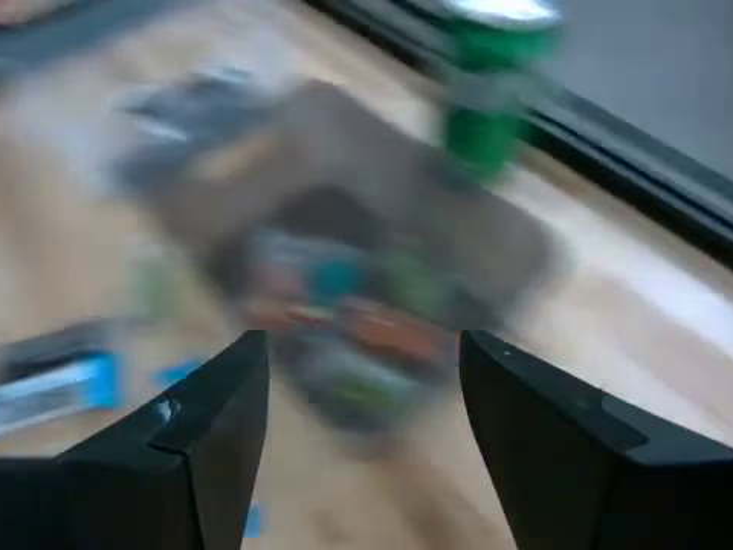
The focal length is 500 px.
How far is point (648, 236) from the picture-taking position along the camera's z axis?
0.329 m

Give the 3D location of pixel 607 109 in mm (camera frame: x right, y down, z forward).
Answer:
(188, -130, 402)

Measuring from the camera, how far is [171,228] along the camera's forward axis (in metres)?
0.346

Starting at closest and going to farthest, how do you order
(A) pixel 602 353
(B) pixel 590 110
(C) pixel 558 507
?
(C) pixel 558 507 → (A) pixel 602 353 → (B) pixel 590 110

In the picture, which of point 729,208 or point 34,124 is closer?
point 729,208

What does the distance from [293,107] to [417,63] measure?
11.4cm

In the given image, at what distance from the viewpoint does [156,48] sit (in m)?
0.475

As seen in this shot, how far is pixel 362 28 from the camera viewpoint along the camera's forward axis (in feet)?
1.510

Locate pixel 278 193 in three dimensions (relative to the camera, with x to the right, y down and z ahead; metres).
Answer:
(-0.065, -0.060, 0.359)

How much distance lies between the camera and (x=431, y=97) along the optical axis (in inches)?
16.36

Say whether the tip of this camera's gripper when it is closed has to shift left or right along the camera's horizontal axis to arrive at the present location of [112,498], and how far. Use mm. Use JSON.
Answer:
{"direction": "left", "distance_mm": 23}

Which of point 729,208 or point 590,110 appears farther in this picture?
point 590,110

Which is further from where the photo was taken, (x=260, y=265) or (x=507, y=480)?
(x=260, y=265)

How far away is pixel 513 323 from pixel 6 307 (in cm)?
32.5

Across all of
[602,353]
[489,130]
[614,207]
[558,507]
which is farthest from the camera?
[614,207]

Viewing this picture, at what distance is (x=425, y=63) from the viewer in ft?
1.387

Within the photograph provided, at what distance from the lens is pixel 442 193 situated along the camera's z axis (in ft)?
1.159

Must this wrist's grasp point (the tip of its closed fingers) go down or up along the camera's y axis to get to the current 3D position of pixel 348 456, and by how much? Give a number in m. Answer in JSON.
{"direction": "down", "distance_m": 0.076}

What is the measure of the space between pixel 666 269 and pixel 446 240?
13.3 cm

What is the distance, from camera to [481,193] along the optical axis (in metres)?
0.352

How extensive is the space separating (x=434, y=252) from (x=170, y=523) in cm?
28.1

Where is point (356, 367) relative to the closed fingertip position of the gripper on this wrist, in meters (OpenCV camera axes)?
(-0.008, 0.034, 0.169)

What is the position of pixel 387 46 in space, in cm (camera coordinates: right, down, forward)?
(1.8, -20.6, 44.8)

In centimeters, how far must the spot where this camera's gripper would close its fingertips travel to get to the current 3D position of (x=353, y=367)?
17.3

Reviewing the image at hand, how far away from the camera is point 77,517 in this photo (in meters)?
0.034

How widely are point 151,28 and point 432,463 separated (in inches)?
19.55

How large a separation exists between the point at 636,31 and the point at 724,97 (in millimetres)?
107
